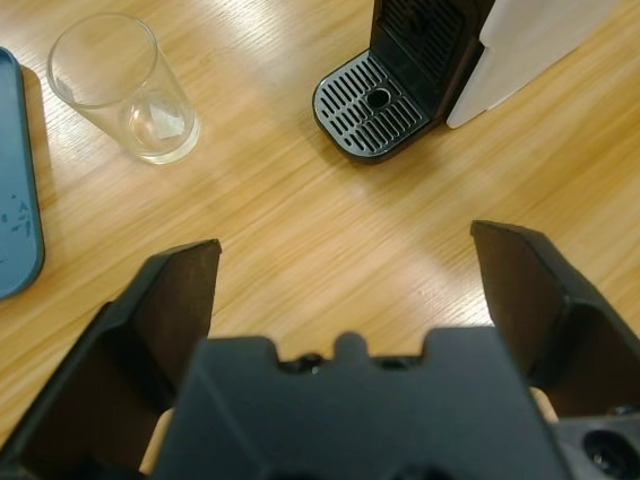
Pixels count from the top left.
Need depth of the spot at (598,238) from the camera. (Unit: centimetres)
About 27.0 centimetres.

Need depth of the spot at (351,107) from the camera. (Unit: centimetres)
About 28.1 centimetres.

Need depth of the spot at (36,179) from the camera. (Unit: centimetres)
About 30.1 centimetres.

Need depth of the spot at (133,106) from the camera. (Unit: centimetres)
About 23.3 centimetres.

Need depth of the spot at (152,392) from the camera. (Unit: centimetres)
About 8.4 centimetres.

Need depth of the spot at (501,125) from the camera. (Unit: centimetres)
About 29.9 centimetres.

